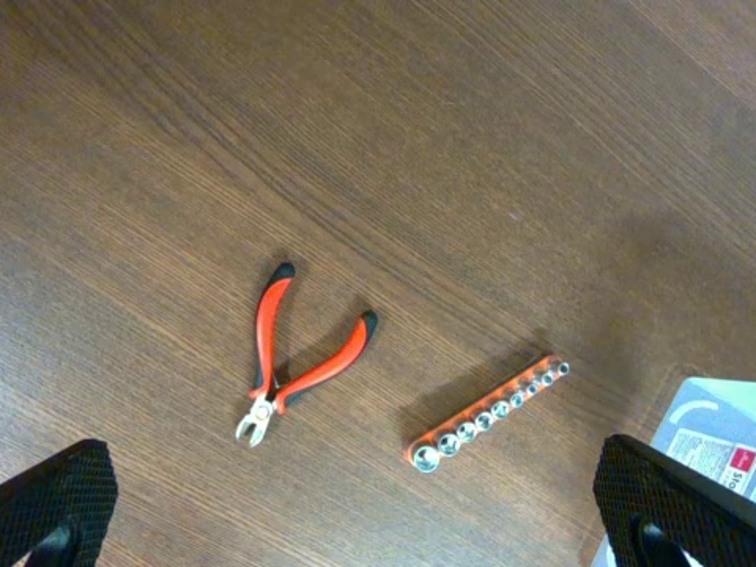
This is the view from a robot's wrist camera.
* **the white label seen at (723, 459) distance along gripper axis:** 0.15 metres
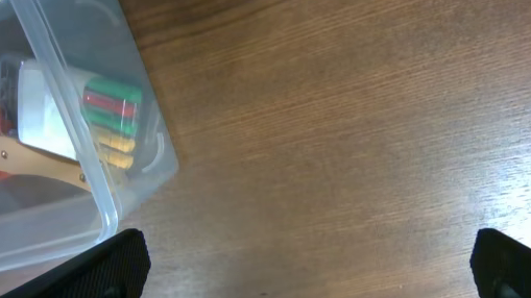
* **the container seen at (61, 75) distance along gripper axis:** 0.10 metres
